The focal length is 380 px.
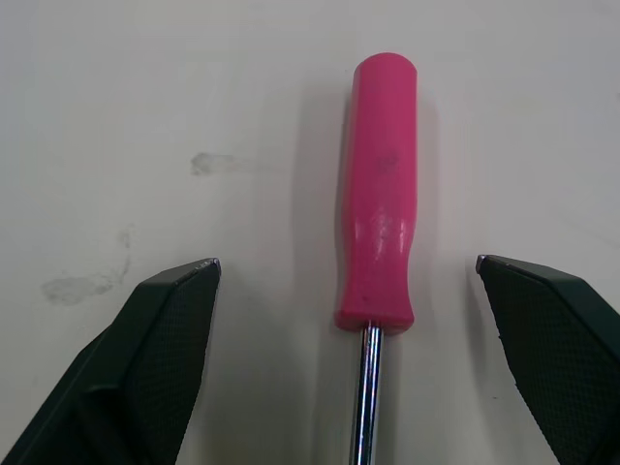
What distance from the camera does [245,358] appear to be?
10.4 centimetres

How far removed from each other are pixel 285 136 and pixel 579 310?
103mm

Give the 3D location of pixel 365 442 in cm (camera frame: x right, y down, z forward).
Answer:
(1.2, 4.6, 8.5)

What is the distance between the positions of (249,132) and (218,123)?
0.01 m

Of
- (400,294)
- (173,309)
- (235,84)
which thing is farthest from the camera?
(235,84)

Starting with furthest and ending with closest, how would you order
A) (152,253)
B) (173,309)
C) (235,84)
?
(235,84) > (152,253) > (173,309)

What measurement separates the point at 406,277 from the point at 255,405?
51mm

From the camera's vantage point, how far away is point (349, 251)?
102mm

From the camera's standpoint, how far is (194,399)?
0.08 metres

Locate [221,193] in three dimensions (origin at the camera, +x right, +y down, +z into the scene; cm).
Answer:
(-2.9, -1.4, 12.7)

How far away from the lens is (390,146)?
111mm

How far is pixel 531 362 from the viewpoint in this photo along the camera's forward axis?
0.254ft

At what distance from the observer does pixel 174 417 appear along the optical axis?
71 mm

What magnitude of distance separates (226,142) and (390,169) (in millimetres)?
62

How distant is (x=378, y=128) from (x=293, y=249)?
0.04m

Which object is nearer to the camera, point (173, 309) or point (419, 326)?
point (173, 309)

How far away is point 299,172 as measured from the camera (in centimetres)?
13.0

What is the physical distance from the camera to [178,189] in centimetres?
12.7

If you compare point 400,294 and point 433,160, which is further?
point 433,160

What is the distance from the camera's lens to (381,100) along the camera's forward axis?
0.12 metres

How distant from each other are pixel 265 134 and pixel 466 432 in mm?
111

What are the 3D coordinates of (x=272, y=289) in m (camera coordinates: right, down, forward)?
(-0.011, 0.016, 0.112)

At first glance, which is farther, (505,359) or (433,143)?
(433,143)
